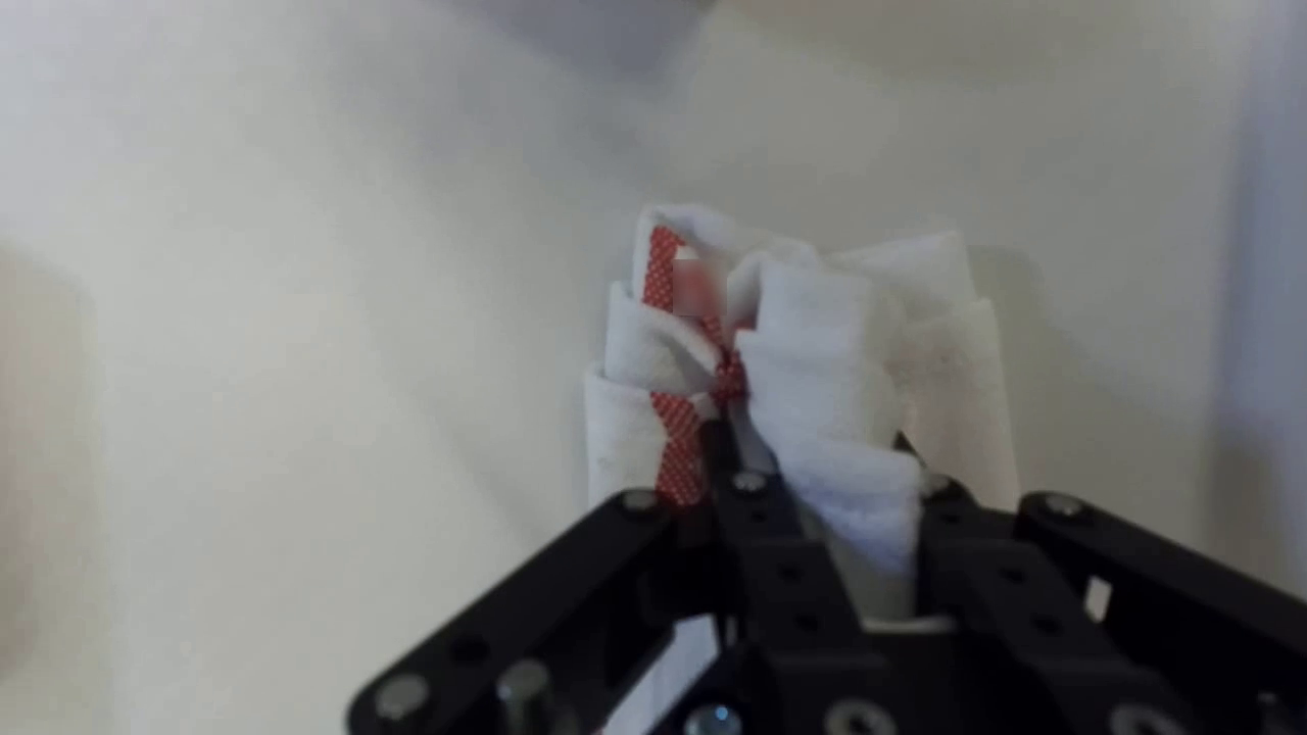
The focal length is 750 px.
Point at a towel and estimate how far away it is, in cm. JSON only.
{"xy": [845, 335], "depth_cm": 14.1}
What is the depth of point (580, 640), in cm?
9.5
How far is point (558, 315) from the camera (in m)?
0.189
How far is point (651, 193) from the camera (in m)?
0.182
